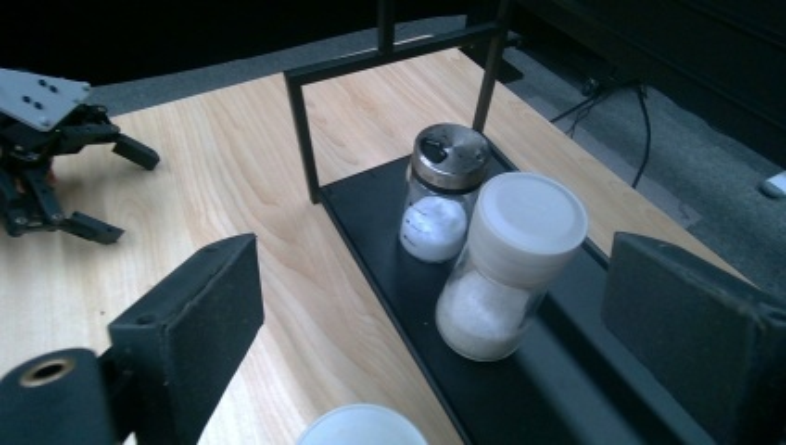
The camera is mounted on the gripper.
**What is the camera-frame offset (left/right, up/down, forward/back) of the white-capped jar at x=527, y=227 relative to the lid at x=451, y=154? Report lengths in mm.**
26 mm to the right, 50 mm down, 81 mm back

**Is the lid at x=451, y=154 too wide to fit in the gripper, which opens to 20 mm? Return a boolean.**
True

